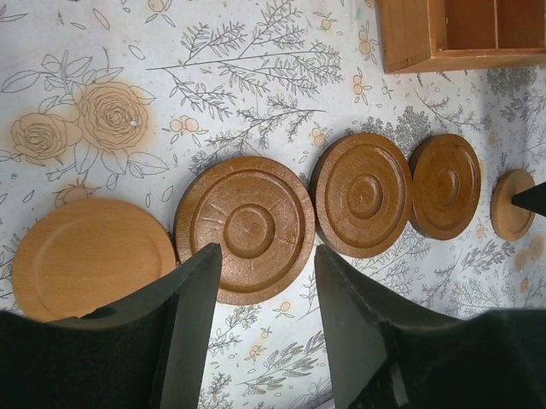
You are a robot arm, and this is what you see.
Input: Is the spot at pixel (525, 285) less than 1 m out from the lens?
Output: yes
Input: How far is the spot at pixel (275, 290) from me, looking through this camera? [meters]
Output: 0.254
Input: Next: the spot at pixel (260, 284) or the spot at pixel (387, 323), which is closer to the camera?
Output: spot at pixel (387, 323)
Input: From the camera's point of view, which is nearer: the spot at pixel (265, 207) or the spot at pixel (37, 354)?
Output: spot at pixel (37, 354)
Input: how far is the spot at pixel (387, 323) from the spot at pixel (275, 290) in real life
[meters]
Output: 0.196
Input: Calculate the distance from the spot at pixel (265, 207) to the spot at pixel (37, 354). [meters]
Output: 0.210
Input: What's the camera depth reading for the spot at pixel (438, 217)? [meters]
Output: 0.336
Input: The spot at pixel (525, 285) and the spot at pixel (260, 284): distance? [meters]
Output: 0.408
